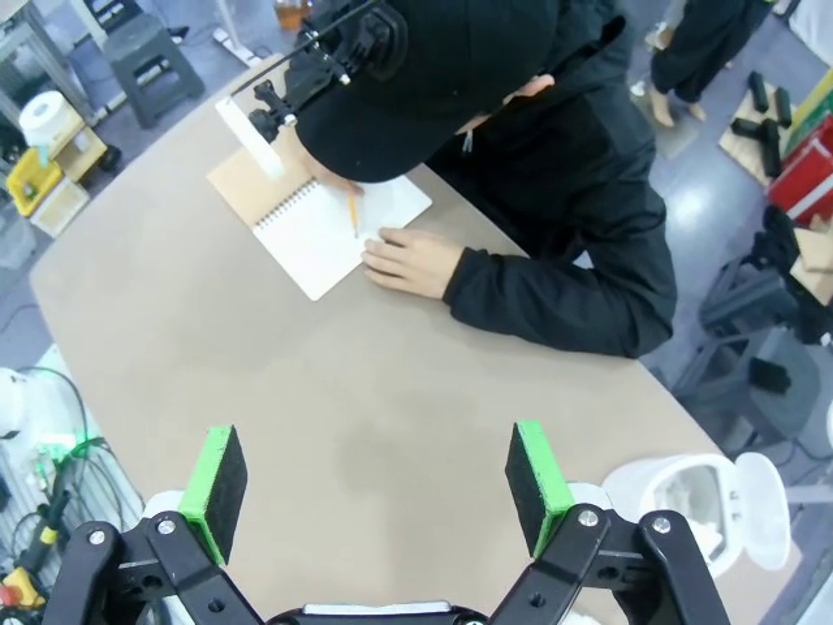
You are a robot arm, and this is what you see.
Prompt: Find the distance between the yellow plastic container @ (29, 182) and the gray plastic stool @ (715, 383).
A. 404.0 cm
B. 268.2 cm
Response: B

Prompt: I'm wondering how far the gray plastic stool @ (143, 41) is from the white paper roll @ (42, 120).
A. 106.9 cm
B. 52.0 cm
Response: B

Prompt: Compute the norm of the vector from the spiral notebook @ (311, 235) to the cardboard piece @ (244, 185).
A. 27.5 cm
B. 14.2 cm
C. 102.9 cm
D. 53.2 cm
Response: B

